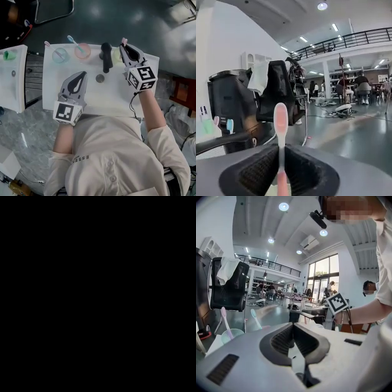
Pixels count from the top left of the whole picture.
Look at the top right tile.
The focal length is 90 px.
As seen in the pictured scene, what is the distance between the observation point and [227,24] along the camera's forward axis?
1766 millimetres

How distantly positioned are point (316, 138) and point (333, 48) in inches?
213.41

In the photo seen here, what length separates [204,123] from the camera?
456 mm

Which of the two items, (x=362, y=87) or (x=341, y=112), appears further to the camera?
(x=362, y=87)

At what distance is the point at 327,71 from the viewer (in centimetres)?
517.9

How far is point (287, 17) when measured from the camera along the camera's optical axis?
4.75 metres

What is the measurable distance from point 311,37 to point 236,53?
5180 mm

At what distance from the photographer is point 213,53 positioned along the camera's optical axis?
1.57 meters

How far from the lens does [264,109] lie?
1.02 meters

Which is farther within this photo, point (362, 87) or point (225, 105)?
point (362, 87)

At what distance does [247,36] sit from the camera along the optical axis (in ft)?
7.59

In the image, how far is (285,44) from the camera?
20.940 ft

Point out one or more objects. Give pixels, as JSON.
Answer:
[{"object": "pink toothbrush", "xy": [280, 123]}]

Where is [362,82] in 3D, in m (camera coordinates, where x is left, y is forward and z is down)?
(-2.222, 2.768, -0.494)

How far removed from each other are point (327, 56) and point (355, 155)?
5.26m

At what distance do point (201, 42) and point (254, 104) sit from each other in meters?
1.21

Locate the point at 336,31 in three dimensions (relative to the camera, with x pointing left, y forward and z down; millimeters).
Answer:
(-2612, 4831, -3923)

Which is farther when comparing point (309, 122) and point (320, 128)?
point (309, 122)
